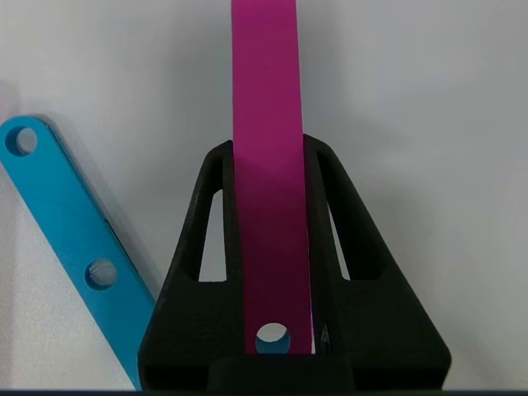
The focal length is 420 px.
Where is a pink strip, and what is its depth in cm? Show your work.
Position in the image: (265, 64)
Endpoints: (233, 147), (303, 143)
Span in pixels = sqrt((303 - 233)^2 + (147 - 143)^2) = 70 px
Physical span ≈ 2.1 cm
Distance from the camera = focal length * physical span / span in pixels = 420 * 2.1 / 70 = 12.6 cm
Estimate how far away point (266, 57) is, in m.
0.127
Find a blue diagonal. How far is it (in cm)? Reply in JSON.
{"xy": [68, 217], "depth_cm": 13.4}
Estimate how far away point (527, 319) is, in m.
0.147
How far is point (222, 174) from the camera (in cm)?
12.3
